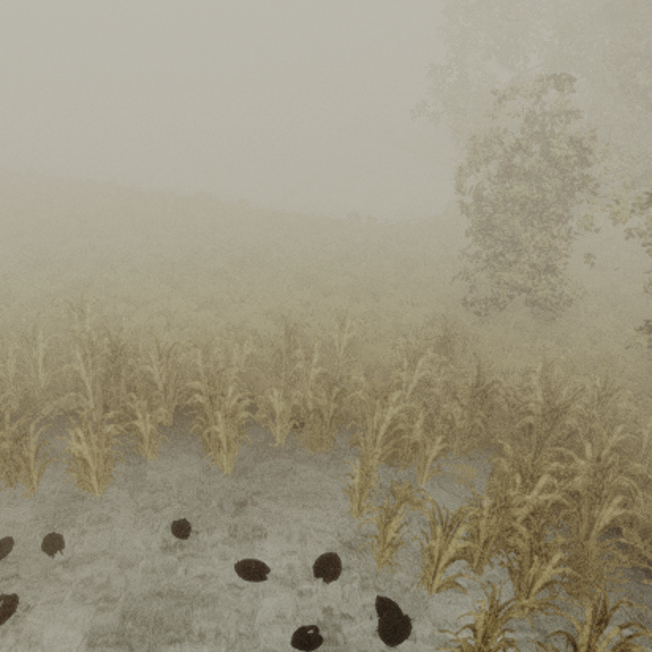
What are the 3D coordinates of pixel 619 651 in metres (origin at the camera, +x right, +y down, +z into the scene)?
(2.83, 3.18, 5.66)

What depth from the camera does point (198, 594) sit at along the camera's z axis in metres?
6.62

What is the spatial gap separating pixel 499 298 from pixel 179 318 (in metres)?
7.84

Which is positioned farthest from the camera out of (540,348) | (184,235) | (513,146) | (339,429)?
(184,235)

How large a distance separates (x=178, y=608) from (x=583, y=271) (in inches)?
619

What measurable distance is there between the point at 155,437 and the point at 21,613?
2963 millimetres

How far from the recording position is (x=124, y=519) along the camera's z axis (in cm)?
741

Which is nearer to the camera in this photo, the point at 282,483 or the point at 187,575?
the point at 187,575

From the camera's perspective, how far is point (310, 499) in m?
8.26

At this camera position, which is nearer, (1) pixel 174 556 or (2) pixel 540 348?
(1) pixel 174 556

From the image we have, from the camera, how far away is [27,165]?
3166 cm

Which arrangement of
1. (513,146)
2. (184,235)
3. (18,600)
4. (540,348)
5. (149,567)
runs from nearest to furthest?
(18,600) → (149,567) → (513,146) → (540,348) → (184,235)

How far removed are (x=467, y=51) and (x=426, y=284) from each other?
11713 millimetres

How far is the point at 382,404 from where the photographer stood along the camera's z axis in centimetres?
842

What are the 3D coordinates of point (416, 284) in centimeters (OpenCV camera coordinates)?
(265, -134, 1596)

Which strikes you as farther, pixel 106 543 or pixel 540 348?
pixel 540 348

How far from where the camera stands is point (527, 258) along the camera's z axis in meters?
12.3

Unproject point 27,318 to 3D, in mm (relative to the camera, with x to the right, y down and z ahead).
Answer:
(-7530, -189, 11820)

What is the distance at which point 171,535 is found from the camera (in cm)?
731

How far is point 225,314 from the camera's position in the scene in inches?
500

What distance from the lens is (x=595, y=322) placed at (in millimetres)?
14019
